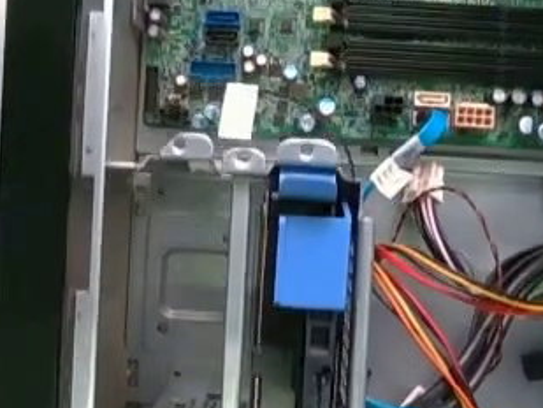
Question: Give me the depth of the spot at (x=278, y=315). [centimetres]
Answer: 20.4 centimetres

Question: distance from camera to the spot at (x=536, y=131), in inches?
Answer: 13.2 inches

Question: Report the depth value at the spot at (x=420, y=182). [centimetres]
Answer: 33.6 centimetres

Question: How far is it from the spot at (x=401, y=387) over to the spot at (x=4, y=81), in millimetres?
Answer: 254 millimetres

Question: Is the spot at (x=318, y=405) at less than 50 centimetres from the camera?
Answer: Yes

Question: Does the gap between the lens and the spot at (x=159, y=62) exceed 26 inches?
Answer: No

